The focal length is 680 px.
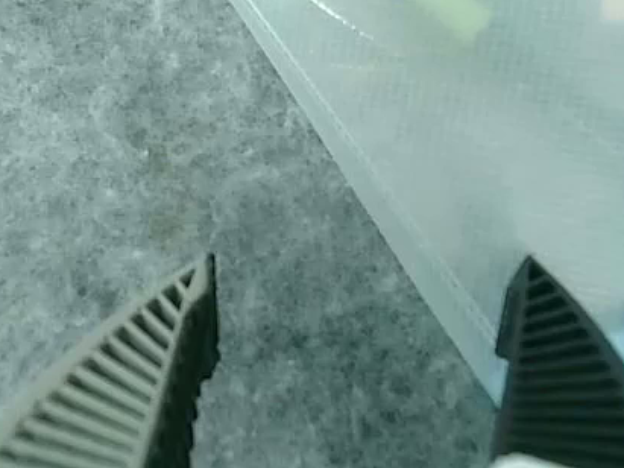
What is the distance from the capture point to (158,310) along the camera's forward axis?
0.380ft

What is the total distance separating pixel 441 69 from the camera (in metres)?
0.162

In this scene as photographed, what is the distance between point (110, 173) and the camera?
0.159 m

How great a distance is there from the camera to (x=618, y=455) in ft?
0.290

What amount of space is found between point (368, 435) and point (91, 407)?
0.070m

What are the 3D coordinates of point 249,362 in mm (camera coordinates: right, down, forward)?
(-14, 28, 150)

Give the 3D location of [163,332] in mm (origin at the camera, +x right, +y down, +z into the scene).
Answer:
(-24, 15, 109)

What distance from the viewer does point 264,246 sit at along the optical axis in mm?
155

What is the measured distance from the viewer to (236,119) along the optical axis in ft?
0.532

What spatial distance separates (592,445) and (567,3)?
10.7cm

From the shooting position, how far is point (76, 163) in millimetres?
160

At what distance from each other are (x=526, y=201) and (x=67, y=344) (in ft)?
0.345

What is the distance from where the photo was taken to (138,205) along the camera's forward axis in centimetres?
15.8

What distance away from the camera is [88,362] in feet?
0.333

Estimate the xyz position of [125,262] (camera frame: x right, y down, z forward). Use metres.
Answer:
(-0.042, 0.006, 0.155)

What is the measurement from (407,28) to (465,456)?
0.097m

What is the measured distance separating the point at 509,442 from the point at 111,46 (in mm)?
129

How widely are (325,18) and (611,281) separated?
0.288 ft
